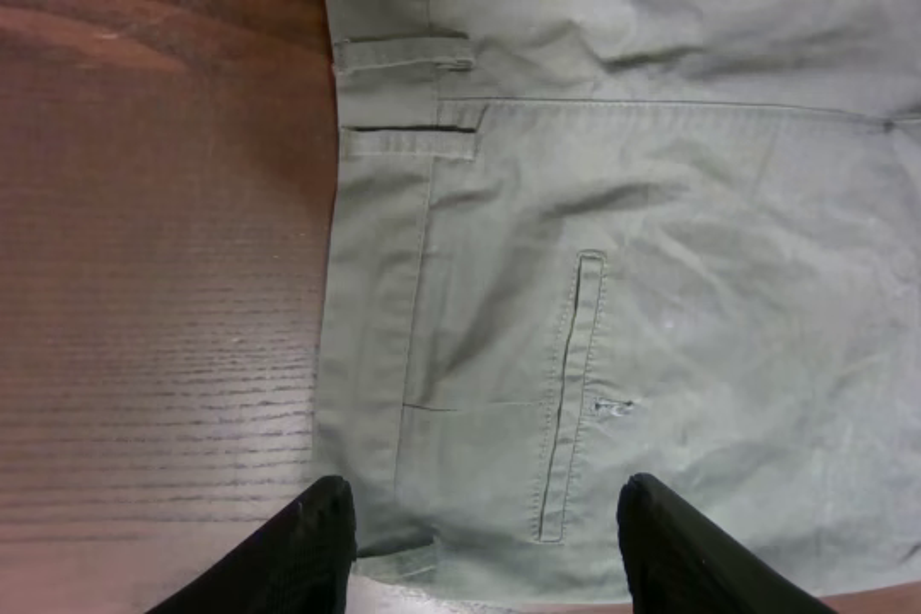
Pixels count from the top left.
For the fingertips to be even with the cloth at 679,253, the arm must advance 17.3cm.
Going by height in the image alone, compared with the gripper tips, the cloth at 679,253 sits higher.
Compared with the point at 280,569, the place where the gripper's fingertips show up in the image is higher.
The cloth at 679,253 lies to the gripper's right.
